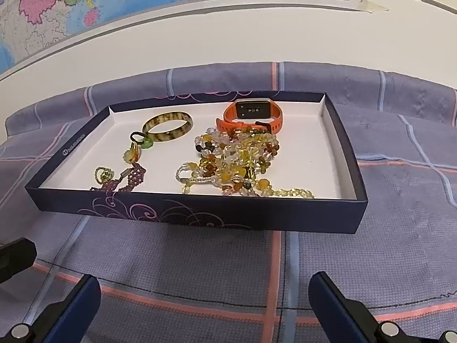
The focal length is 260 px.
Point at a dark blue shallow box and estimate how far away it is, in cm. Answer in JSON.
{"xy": [340, 215], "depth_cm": 14.8}
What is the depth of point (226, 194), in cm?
20.4
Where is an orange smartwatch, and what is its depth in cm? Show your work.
Location: (244, 109)
Edges: (223, 114), (282, 116)
Apparent size = √((282 - 223)² + (116 - 114)²) = 59 px
Real size ≈ 6.7 cm
Depth = focal length · real size / apparent size = 260 · 6.7 / 59 = 29.5 cm
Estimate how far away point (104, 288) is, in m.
0.161
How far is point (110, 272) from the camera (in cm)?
17.0
